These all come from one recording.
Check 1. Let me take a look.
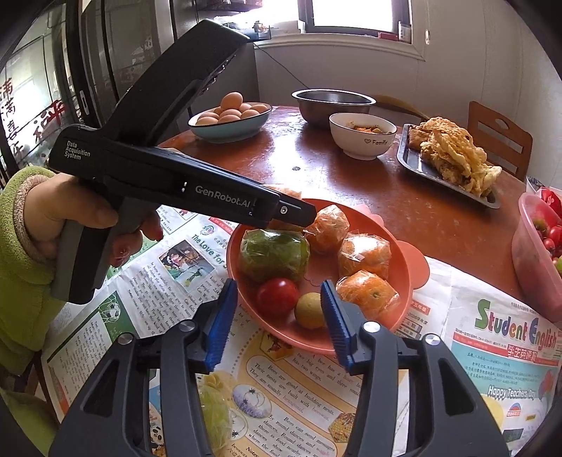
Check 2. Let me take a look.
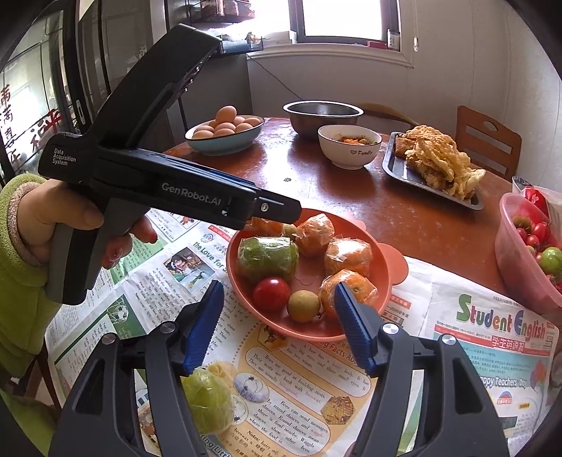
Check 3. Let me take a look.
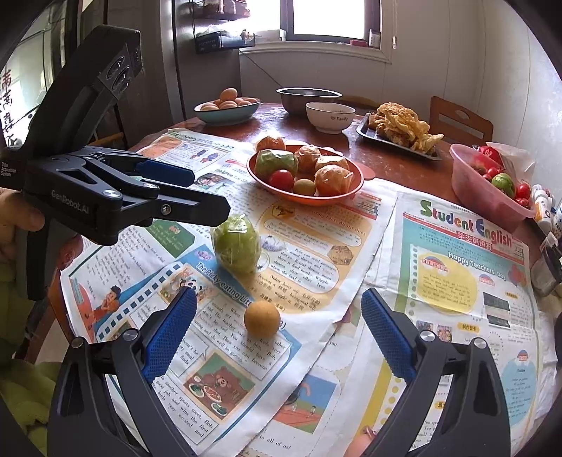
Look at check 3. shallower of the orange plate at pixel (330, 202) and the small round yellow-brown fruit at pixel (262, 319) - the small round yellow-brown fruit
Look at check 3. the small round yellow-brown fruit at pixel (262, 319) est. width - 26 mm
